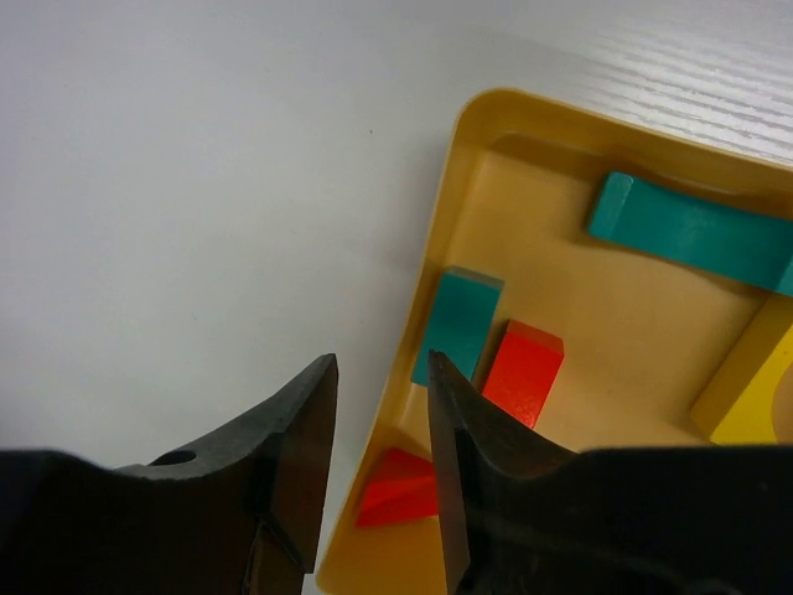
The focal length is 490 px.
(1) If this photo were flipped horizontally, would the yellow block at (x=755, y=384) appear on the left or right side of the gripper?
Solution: left
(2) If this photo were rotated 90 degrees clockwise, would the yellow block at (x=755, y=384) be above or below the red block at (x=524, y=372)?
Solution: below
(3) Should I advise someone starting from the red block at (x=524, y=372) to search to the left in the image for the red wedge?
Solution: yes
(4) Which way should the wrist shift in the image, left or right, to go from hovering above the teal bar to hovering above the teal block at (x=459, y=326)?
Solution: left
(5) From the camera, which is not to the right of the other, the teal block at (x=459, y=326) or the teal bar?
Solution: the teal block
